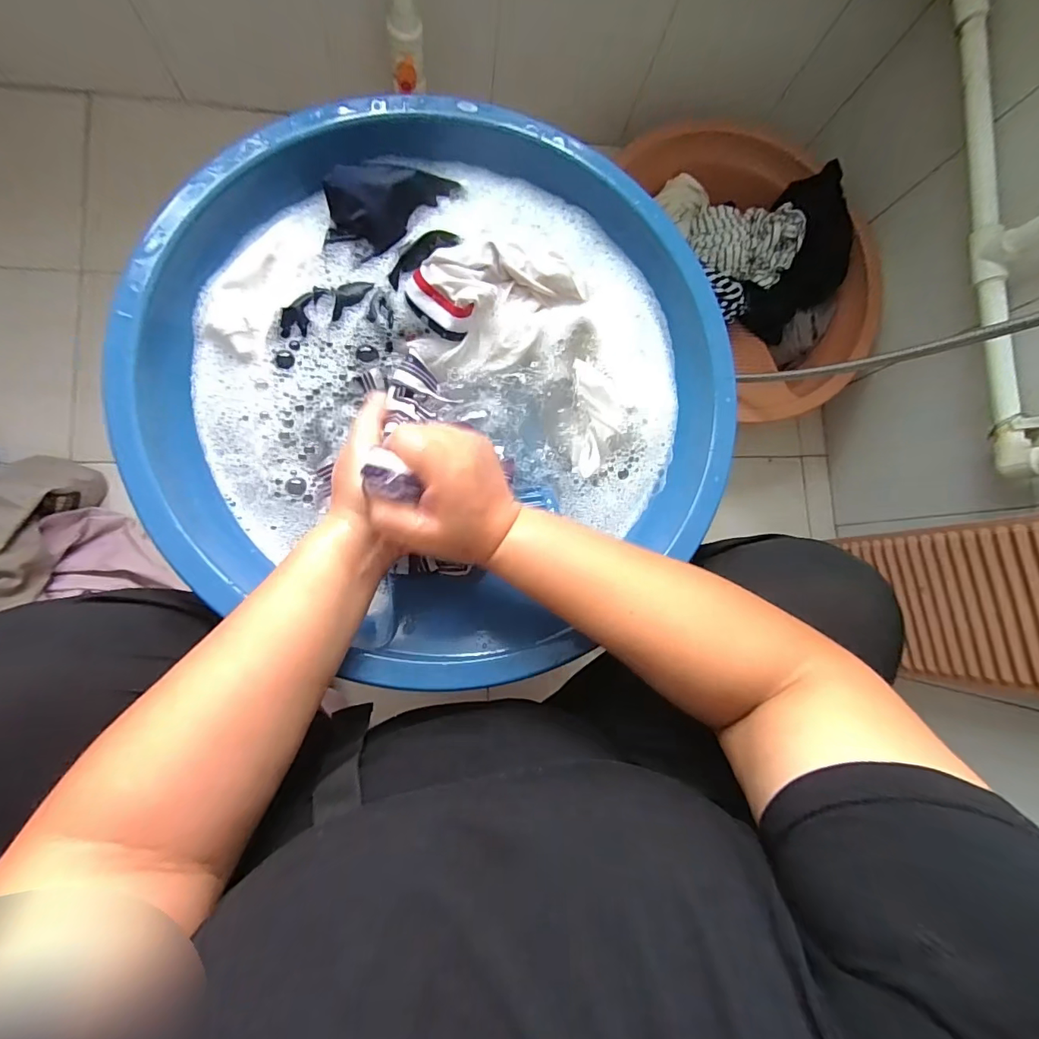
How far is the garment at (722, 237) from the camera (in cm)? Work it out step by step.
Opposite edges: (655, 197), (803, 239)
Actual span ~ 25.3 cm
Apparent span = sqrt((803 - 655)**2 + (239 - 197)**2) = 154 px
Focal length ~ 490 px
Distance from the camera = focal length * actual span / apparent span = 490 * 25.3 / 154 = 80.5 cm
